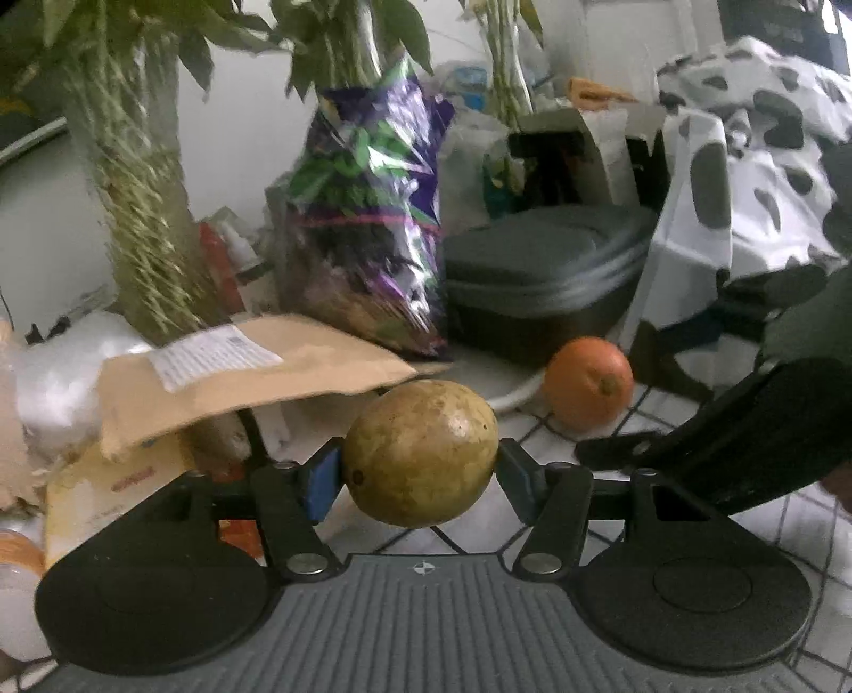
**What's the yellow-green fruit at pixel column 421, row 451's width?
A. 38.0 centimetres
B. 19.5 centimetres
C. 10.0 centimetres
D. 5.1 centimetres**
D. 5.1 centimetres

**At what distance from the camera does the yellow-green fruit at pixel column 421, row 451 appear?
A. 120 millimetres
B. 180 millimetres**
A. 120 millimetres

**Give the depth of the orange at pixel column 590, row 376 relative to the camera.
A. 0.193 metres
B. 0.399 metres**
A. 0.193 metres

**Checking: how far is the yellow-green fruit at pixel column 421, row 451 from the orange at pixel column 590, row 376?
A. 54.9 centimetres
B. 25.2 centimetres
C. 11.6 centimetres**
C. 11.6 centimetres

